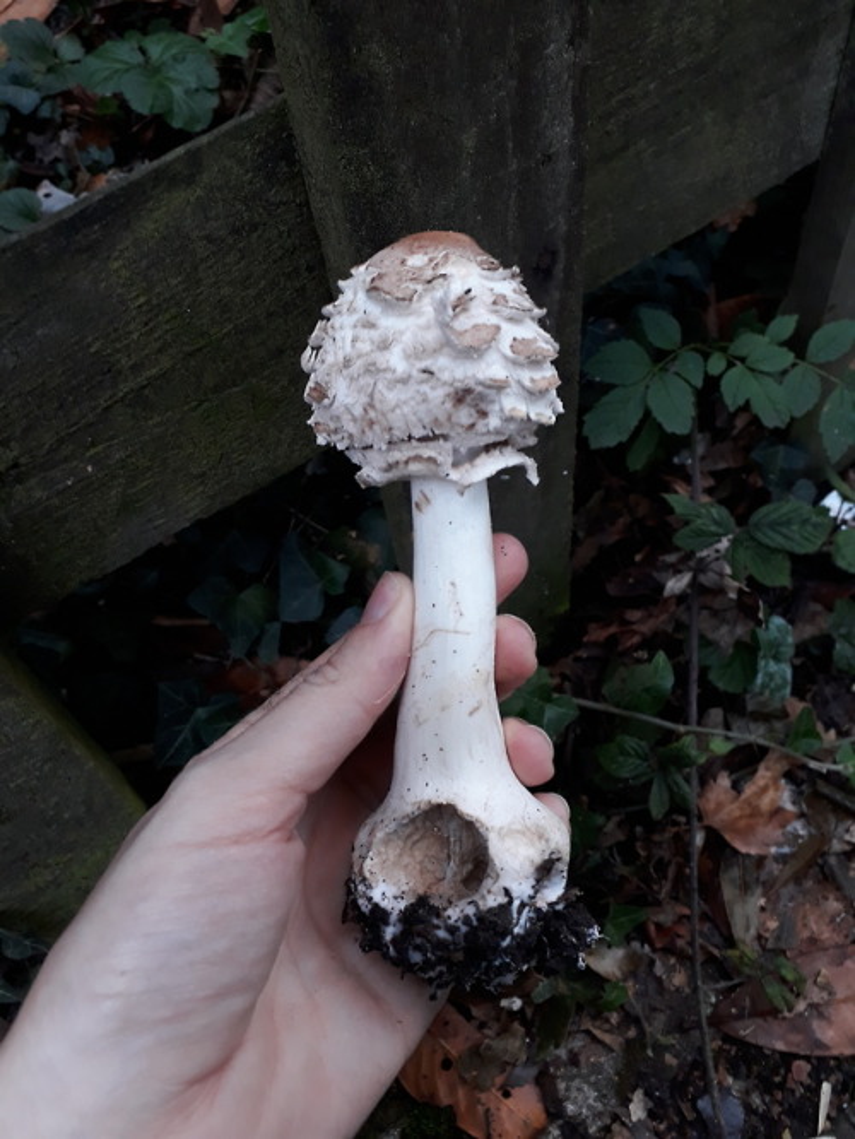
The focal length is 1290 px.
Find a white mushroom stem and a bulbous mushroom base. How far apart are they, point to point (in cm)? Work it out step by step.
White mushroom stem: at (457, 761), depth ≈ 30.6 cm
Bulbous mushroom base: at (474, 939), depth ≈ 31.1 cm
Difference in the image plane ≈ 4.4 cm
Depth difference = 31.1 − 30.6 = 0.5 cm
Distance = √(difference in the image plane² + depth difference²) = √(4.4² + 0.5²) = 4.4 cm
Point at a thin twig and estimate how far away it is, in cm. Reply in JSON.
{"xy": [710, 731], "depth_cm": 37.3}
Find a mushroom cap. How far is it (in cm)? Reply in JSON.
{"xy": [433, 363], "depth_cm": 26.9}
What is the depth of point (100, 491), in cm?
30.3
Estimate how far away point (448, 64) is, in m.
0.263
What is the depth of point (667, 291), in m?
0.449
